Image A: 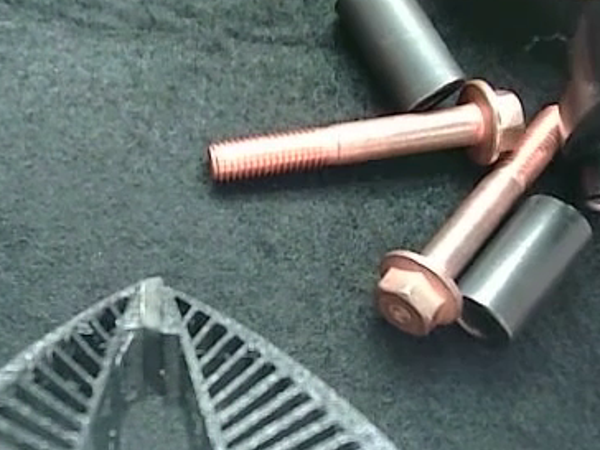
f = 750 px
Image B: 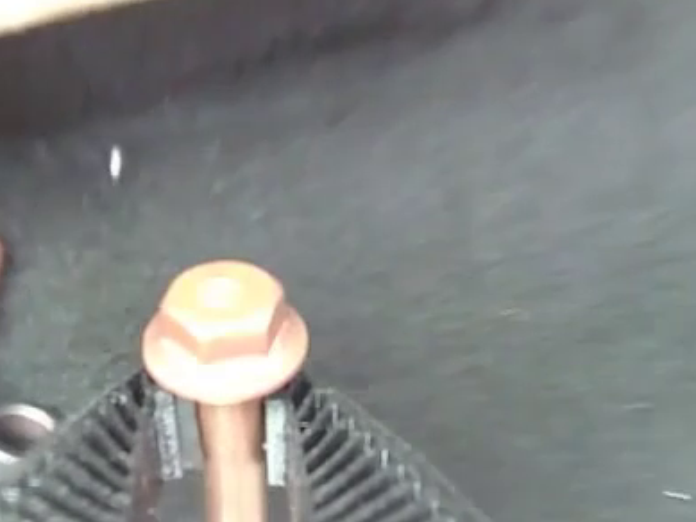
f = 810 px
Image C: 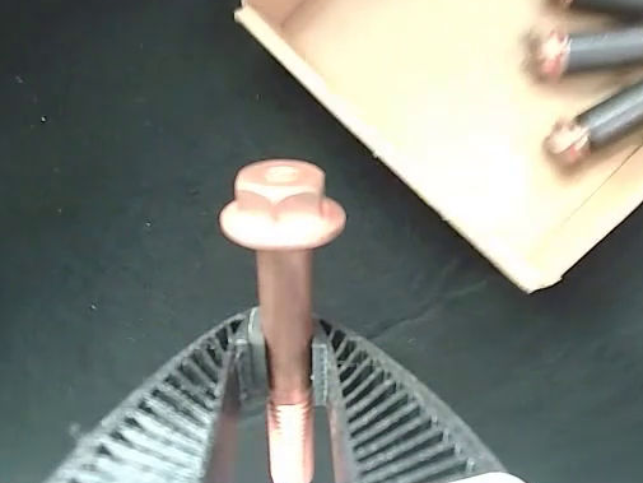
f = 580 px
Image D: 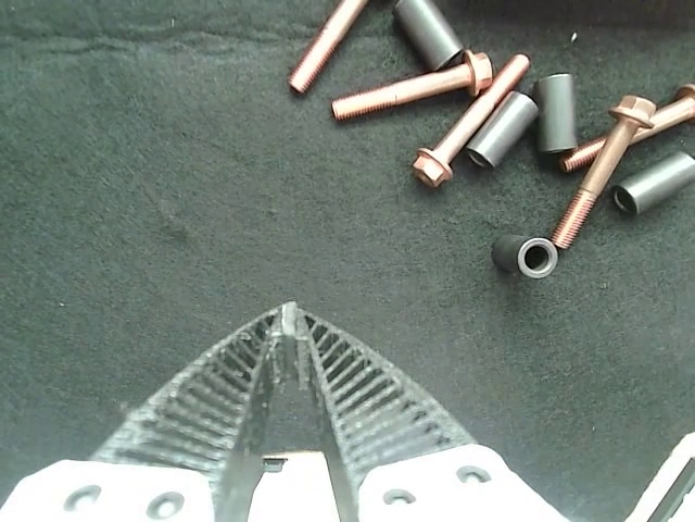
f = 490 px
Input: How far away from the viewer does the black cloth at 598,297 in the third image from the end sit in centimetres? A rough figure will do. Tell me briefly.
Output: 15 cm.
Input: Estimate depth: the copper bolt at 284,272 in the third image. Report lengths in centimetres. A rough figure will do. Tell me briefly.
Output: 11 cm or so.
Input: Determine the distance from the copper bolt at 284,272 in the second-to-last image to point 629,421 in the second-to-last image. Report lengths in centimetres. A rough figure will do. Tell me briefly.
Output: Estimated: 21 cm.
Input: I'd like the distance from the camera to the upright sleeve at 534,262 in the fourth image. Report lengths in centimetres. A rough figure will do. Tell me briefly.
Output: Roughly 22 cm.
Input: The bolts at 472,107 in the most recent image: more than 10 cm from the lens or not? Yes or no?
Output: Yes
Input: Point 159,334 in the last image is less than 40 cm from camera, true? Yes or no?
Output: Yes
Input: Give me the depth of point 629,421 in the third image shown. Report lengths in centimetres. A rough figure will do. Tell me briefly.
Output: Maybe 24 cm.
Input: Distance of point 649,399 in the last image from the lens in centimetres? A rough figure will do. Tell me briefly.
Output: Approximately 25 cm.
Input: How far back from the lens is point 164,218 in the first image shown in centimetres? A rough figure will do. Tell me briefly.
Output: 17 cm.
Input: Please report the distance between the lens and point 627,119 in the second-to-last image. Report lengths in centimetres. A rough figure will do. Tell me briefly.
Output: Depth: 22 cm.
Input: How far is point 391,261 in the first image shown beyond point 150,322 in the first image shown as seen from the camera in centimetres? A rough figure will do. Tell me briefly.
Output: Something like 5 cm.
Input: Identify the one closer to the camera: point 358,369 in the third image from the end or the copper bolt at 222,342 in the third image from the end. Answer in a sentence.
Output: The copper bolt at 222,342 in the third image from the end is nearer the lens.
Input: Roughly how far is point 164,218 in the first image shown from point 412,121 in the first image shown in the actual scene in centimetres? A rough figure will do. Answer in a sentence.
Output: My estimate is 6 cm.
